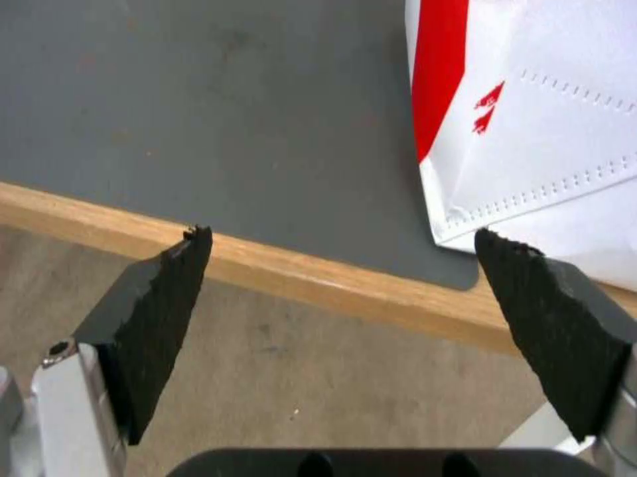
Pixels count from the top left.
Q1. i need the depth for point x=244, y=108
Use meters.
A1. 0.306

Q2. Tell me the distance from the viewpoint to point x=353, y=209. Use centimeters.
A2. 25.8

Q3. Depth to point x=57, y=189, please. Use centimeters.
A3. 23.3

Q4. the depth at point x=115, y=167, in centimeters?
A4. 25.0

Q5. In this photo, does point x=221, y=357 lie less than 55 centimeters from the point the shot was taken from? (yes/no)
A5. no

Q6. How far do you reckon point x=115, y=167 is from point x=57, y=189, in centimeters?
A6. 3.9

